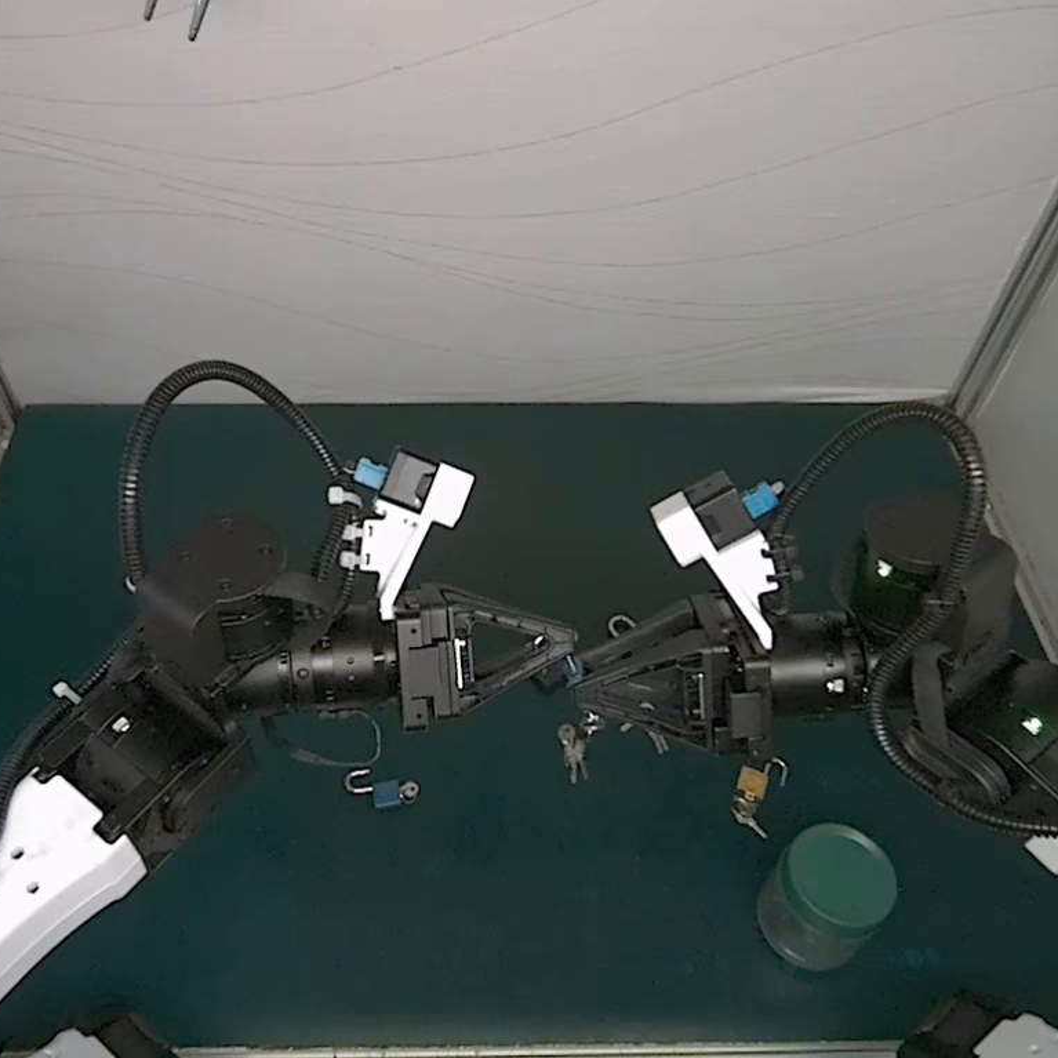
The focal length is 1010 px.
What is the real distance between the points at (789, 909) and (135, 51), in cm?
91.6
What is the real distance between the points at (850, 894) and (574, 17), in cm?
76.6
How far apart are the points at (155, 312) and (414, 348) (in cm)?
29.8
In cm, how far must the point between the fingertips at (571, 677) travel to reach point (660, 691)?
5.6
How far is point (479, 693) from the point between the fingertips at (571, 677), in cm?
6.6
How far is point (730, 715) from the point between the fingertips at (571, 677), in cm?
9.1
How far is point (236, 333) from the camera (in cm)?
117.7
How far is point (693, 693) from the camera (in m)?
0.559
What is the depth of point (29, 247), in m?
1.077
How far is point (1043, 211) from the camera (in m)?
1.075
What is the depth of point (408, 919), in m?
0.868
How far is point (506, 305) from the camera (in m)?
1.169
